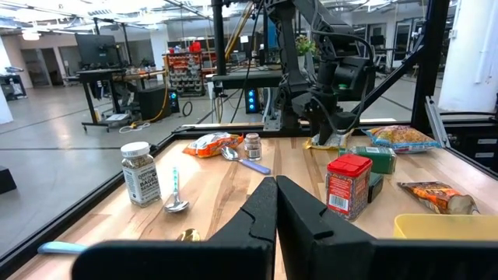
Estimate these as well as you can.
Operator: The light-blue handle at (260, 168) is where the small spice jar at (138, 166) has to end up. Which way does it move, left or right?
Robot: Right.
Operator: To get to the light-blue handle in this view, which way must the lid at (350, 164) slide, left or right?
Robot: Left.
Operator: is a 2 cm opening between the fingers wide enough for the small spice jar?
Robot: No.
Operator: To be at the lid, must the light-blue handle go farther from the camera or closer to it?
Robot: Closer.
